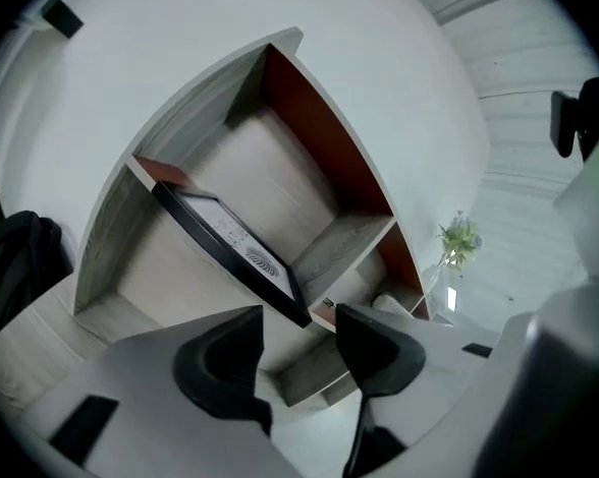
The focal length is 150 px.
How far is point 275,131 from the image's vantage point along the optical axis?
10.20 inches

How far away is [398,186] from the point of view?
0.398 m

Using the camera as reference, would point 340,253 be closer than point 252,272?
No

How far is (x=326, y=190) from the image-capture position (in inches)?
12.97

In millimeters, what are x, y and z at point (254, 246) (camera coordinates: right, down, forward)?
(-70, 12, 232)

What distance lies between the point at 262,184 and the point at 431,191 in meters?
0.605

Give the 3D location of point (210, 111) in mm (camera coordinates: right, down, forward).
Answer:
(-131, -187, 166)

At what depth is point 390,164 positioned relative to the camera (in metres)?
0.367

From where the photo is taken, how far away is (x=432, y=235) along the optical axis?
54.1cm

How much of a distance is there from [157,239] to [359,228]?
1.322 feet

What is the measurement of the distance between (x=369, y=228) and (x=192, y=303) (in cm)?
41.8

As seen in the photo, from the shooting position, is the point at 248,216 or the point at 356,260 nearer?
the point at 356,260

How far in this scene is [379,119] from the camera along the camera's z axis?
0.317 metres

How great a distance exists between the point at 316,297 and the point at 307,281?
4.5 cm

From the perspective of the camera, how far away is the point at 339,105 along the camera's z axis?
279 millimetres

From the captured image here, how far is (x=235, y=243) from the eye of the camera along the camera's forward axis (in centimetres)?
17.7

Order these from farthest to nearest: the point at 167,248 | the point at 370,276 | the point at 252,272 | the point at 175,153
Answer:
the point at 370,276
the point at 167,248
the point at 175,153
the point at 252,272

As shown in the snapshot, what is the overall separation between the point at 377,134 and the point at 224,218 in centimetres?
41.4

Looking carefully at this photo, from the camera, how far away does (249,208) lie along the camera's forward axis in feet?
0.947

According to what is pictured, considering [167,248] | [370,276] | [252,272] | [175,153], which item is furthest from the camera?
[370,276]

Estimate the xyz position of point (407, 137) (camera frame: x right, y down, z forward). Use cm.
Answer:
(33.6, -31.1, 36.2)

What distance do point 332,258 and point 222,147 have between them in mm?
287

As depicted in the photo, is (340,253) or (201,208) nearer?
(201,208)
